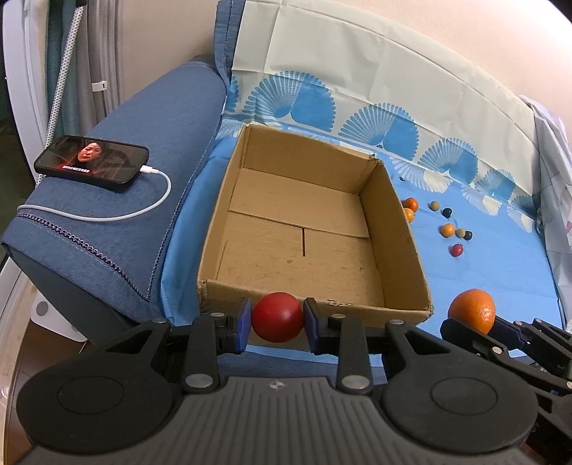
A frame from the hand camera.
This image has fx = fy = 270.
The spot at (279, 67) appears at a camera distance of 61.2 cm.
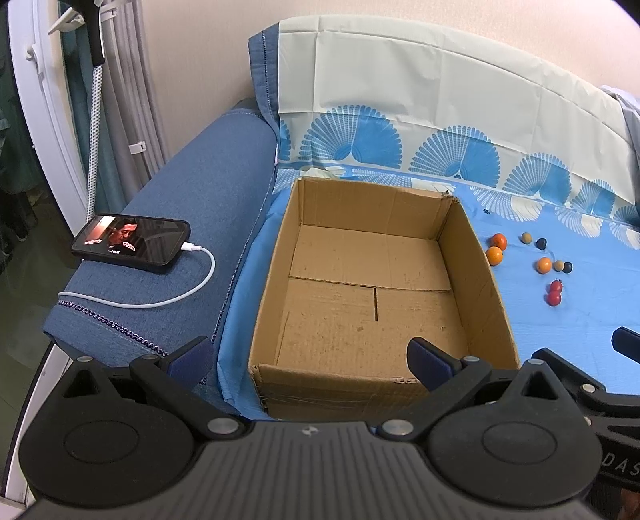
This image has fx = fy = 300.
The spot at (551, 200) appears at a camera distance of 69.4 cm.
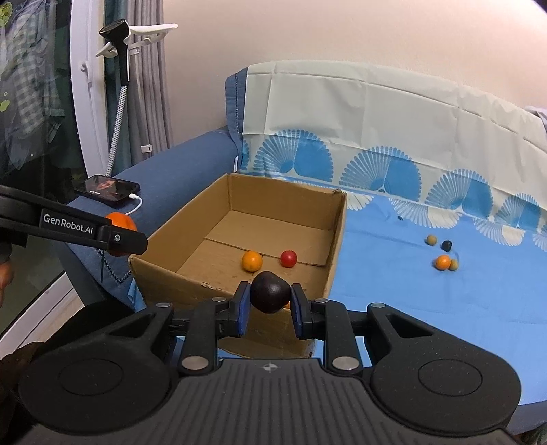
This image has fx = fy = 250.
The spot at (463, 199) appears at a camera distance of 67.7 cm.
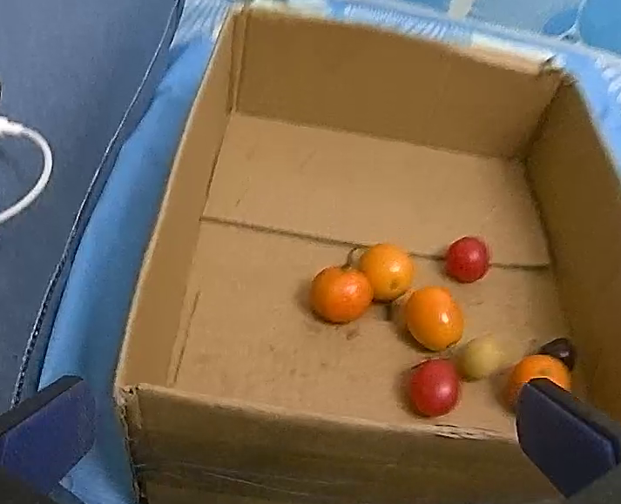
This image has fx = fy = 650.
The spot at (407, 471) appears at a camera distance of 27.4 cm.
